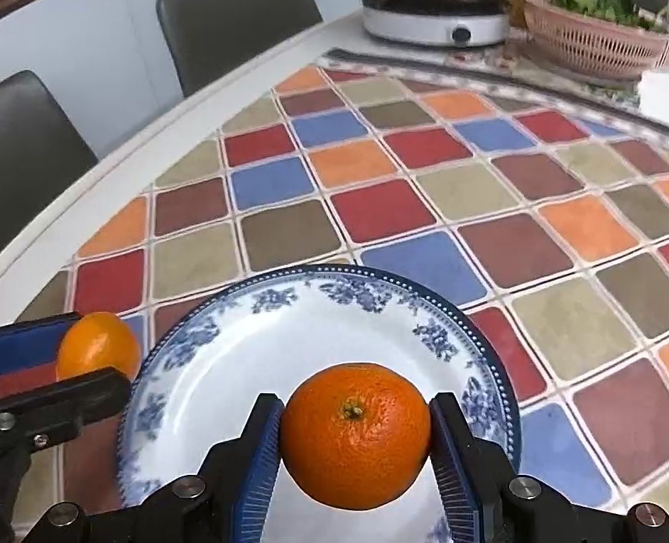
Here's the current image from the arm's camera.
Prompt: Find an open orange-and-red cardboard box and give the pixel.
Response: I don't see an open orange-and-red cardboard box.

